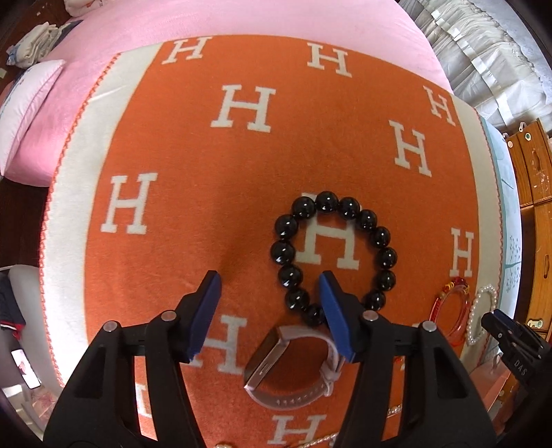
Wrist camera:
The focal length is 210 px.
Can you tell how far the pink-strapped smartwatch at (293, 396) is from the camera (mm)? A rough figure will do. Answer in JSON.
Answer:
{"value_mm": 105}
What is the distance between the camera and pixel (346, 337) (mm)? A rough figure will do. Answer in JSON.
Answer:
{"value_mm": 68}
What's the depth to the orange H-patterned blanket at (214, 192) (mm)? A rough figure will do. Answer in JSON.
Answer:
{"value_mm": 127}
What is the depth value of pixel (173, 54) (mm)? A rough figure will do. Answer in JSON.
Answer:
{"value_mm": 145}
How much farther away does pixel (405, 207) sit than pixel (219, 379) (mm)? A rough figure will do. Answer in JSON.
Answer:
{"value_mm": 33}
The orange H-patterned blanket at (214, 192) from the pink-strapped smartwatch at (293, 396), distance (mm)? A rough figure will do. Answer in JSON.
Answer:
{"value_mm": 147}
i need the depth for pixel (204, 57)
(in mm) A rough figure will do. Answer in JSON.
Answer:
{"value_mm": 146}
